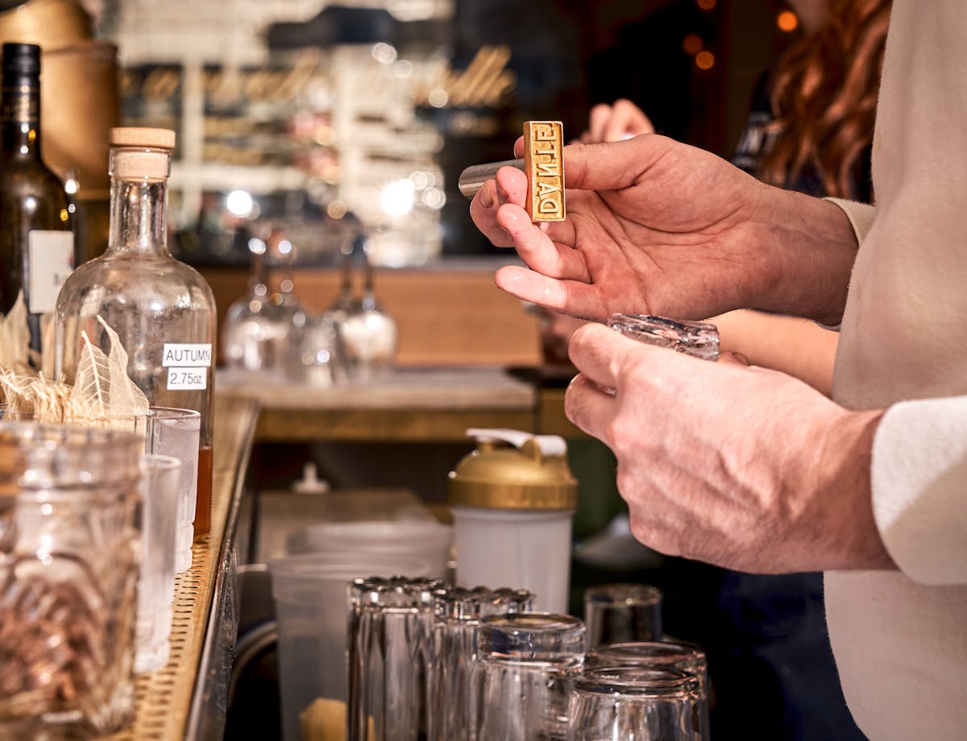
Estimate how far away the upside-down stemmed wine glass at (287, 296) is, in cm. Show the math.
Opposite edges: (277, 231), (297, 378)
True size ≈ 38.0 cm
Apparent size = √((297 − 277)² + (378 − 231)²) = 148 px
Focal length ≈ 1270 px
Depth = focal length × true size / apparent size = 1270 × 38.0 / 148 = 326.1 cm
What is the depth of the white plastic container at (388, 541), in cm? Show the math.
Opposite edges: (305, 530), (446, 562)
True size ≈ 18.2 cm
Apparent size = √((446 − 305)² + (562 − 530)²) = 145 px
Depth = focal length × true size / apparent size = 1270 × 18.2 / 145 = 159.4 cm
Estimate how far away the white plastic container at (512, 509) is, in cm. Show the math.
Opposite edges: (538, 434), (538, 610)
True size ≈ 19.6 cm
Apparent size = 610 − 434 = 176 px
Depth = focal length × true size / apparent size = 1270 × 19.6 / 176 = 141.4 cm
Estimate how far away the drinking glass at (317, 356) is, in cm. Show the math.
Opposite edges: (321, 316), (321, 387)
True size ≈ 16.8 cm
Apparent size = 387 − 316 = 71 px
Depth = focal length × true size / apparent size = 1270 × 16.8 / 71 = 300.5 cm
